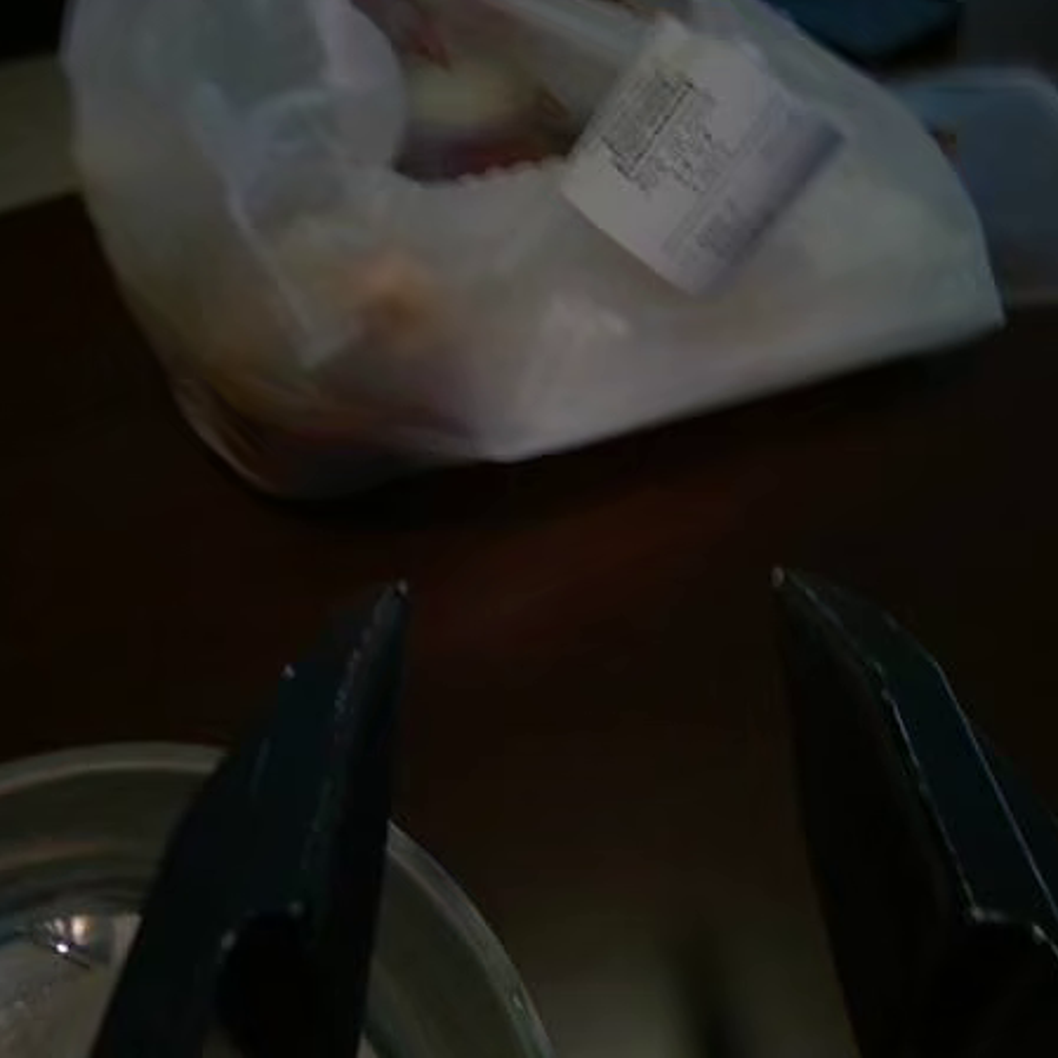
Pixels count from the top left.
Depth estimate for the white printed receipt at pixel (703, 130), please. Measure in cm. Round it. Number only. 24
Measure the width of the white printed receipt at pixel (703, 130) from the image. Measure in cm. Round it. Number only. 6
